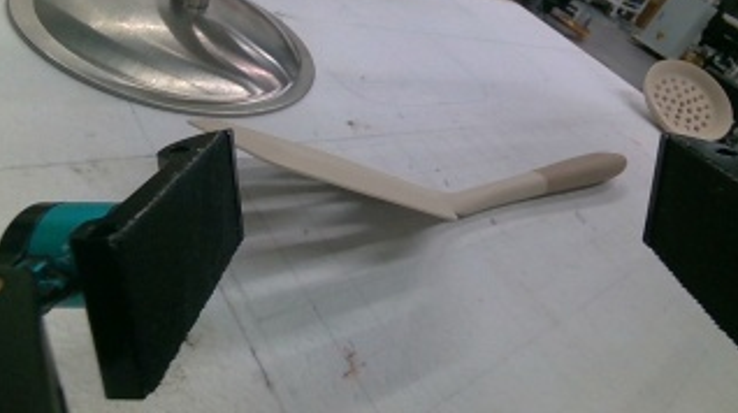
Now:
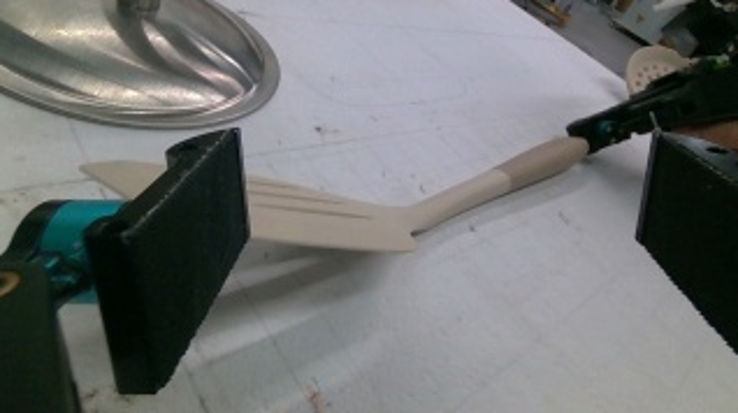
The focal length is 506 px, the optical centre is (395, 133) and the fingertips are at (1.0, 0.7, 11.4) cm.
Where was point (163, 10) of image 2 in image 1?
[210, 9]
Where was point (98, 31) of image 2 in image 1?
[155, 25]
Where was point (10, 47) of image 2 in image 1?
[79, 38]
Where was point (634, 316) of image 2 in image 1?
[646, 311]
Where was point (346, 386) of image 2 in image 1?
[380, 350]
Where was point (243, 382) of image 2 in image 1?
[288, 339]
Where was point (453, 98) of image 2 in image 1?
[476, 101]
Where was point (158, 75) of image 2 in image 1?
[206, 68]
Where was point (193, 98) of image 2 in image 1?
[238, 90]
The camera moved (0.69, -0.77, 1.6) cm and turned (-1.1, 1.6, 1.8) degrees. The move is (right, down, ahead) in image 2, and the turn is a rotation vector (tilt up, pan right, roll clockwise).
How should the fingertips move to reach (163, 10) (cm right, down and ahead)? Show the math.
Match in image 1: (210, 9)
Lens distortion: small
Without the rotation = (210, 9) rotated by (1.1, -1.6, -1.8) degrees = (189, 3)
Shift in x = 189 − 163 = 26 px
Pixels from centre = 189 − 395 = -206 px
Depth = (focal length × move right − pixels from centre × move ahead) / shift = (506 × 0.69 − (-206) × 1.6) / 26 = (349.14 − (-329.6)) / 26 = 678.74 / 26 = 26.1 cm
Right of the camera = (x − centre x) × depth / focal length = (163 − 395) × 26.1 / 506 = -12.0 cm
Down from the camera = (y − centre y) × depth / focal length = (10 − 133) × 26.1 / 506 = -6.3 cm
Offset = (right, down, depth) − fingertips = (-12.0, -6.3, 26.1) − (1.0, 0.7, 11.4) = (-13.0, -7.0, 14.7) cm
Would the fingertips close on that exact spot? no
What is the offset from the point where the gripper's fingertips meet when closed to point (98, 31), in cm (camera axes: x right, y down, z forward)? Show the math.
Match in image 1: (155, 25)
Lens distortion: small
Without the rotation = (155, 25) rotated by (1.1, -1.6, -1.8) degrees = (133, 21)
Shift in x = 133 − 98 = 35 px
Pixels from centre = 133 − 395 = -262 px
Depth = (focal length × move right − pixels from centre × move ahead) / shift = (506 × 0.69 − (-262) × 1.6) / 35 = (349.14 − (-419.2)) / 35 = 768.34 / 35 = 22.0 cm
Right of the camera ≈ -13.1 cm
Down from the camera ≈ -4.5 cm
Offset = (right, down, depth) − fingertips = (-13.1, -4.5, 22.0) − (1.0, 0.7, 11.4) = (-14.1, -5.2, 10.6) cm
Would the fingertips close on that exact spot? no
